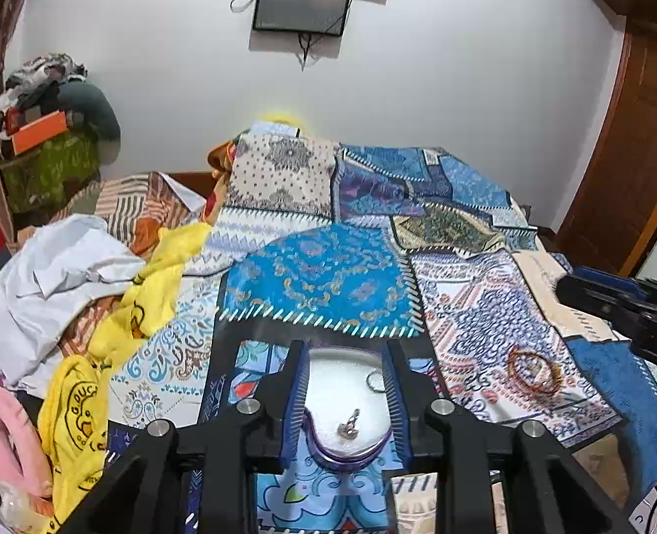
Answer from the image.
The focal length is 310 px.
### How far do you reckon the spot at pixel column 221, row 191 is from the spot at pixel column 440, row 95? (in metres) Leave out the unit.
1.27

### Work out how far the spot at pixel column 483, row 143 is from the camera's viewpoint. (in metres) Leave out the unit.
1.49

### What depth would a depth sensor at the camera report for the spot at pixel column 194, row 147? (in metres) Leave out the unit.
1.35

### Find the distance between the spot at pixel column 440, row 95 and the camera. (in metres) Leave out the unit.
1.31

